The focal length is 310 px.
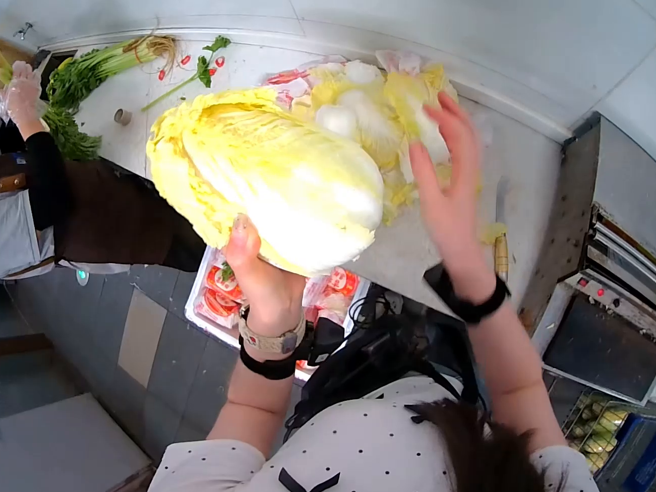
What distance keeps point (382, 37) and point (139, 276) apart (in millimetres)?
1815

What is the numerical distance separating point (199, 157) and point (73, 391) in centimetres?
289.6

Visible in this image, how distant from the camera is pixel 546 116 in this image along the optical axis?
18.23 inches

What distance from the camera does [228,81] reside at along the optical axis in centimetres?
65.4

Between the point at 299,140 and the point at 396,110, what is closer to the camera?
the point at 299,140

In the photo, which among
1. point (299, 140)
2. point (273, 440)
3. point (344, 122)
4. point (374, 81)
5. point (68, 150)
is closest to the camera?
point (299, 140)

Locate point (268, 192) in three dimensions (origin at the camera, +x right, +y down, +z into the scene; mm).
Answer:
(-31, -28, 158)

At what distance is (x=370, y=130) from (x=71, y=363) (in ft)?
9.202

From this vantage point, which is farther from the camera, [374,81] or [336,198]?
[374,81]

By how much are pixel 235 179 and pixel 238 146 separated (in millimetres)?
18

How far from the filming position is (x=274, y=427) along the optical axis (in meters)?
0.317

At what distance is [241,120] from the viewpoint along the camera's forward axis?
0.500 ft

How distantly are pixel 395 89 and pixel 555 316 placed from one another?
491mm

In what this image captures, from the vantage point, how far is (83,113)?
75.6 cm

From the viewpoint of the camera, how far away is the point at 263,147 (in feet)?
0.499

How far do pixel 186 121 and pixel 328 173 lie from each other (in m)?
0.083

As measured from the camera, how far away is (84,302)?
5.781ft

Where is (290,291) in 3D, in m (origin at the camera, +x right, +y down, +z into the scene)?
(-0.029, 0.035, 0.239)

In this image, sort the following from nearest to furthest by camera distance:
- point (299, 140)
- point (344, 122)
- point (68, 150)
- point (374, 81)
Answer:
point (299, 140) < point (344, 122) < point (374, 81) < point (68, 150)

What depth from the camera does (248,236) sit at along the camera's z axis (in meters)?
0.169

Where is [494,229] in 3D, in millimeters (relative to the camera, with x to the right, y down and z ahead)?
(314, -28, 522)

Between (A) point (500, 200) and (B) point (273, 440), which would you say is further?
(A) point (500, 200)

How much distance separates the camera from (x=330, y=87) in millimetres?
524
